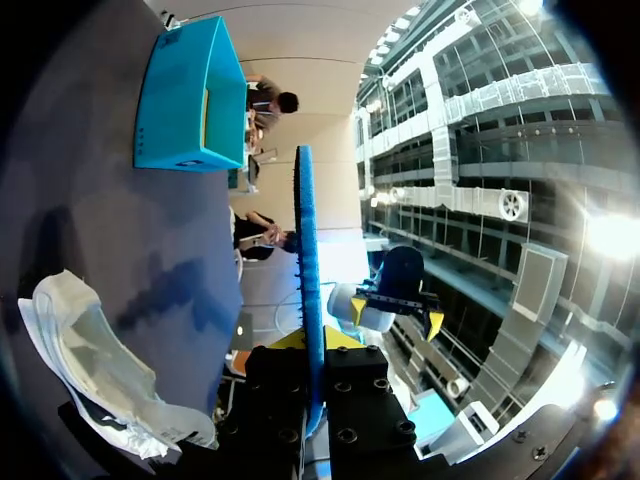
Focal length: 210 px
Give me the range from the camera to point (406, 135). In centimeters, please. 425.6 centimeters
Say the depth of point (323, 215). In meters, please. 2.380 meters
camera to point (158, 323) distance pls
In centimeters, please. 30.2 centimeters
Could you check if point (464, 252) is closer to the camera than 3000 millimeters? no
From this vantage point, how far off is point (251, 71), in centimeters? 157.8 centimeters
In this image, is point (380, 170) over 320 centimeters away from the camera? yes
